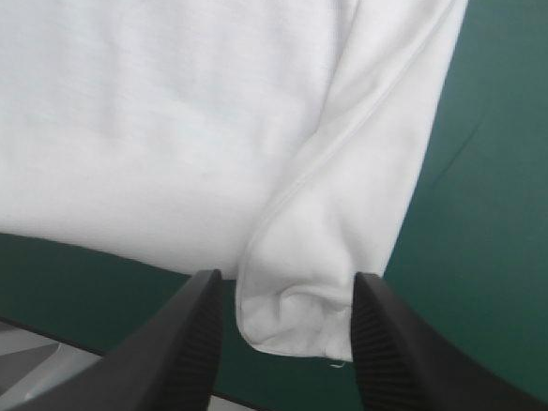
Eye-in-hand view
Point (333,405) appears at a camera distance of 8.4 in.
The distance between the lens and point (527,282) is 7.4 in.
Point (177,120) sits 7.4 in from the camera.
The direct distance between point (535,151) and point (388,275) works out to 2.9 in.
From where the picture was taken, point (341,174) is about 7.1 in away.
